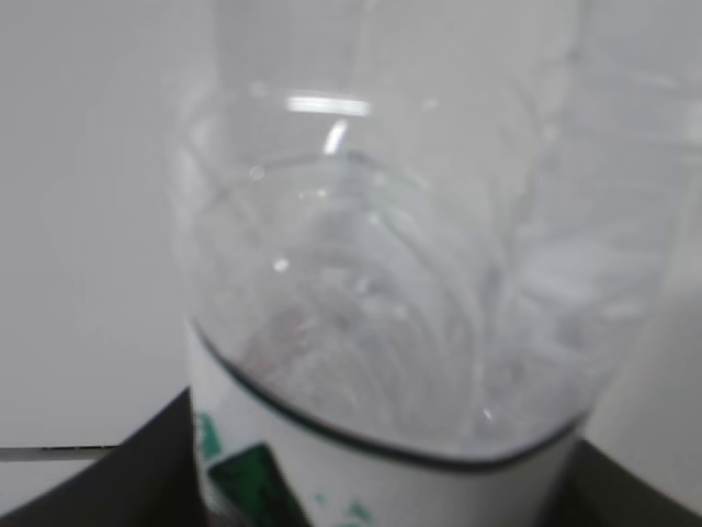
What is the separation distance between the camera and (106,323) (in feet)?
0.986

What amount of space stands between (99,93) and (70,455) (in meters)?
0.207

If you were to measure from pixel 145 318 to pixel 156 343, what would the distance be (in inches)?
0.66

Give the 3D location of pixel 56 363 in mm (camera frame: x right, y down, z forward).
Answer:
(-165, 66, 305)

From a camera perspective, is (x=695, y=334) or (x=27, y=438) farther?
(x=27, y=438)

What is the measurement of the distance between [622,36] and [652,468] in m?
0.188

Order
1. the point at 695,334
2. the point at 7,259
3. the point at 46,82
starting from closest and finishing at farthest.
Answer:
the point at 695,334
the point at 46,82
the point at 7,259

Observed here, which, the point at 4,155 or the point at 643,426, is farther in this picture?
the point at 4,155

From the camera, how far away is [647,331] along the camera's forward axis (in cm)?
22.5

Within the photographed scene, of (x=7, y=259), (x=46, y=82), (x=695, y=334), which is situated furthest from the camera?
(x=7, y=259)

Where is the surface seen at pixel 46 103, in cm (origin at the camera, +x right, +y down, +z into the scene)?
(-14.1, -6.6, 25.3)

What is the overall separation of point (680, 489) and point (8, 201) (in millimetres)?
322

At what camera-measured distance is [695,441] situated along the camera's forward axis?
7.83 inches

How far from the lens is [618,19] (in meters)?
0.253

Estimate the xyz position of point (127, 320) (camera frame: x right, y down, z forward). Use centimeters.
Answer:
(-12.4, 4.1, 30.1)

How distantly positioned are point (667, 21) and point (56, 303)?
32.2 cm

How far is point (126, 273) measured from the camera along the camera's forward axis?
28.9cm

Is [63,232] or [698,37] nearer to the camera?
[698,37]

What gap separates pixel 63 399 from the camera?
0.312 m

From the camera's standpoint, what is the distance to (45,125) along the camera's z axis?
25.7 centimetres

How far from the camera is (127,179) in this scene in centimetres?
27.1

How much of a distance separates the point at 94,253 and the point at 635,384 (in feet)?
0.869

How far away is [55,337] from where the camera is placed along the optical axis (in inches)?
11.79
